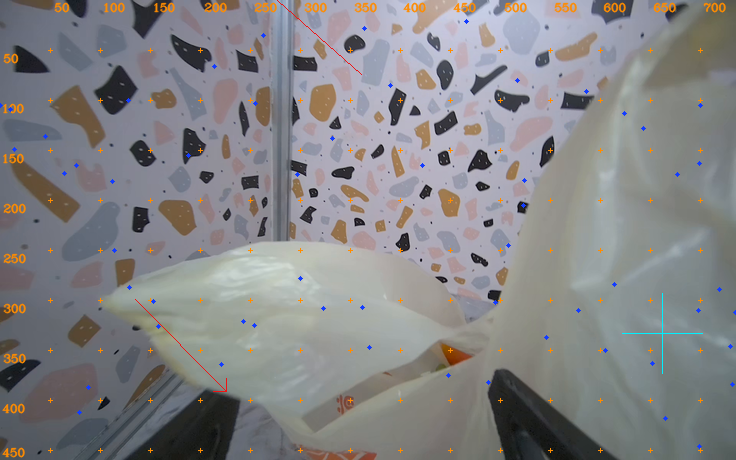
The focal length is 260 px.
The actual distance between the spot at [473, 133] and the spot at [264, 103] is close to 39.5 cm.
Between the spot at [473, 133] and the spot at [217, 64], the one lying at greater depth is the spot at [473, 133].
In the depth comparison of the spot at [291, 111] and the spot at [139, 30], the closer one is the spot at [139, 30].
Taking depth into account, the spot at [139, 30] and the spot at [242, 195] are 23.7 cm apart.
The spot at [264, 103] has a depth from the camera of 48.0 cm.
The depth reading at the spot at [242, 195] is 46.6 cm.
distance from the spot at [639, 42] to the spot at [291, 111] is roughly 59.2 cm
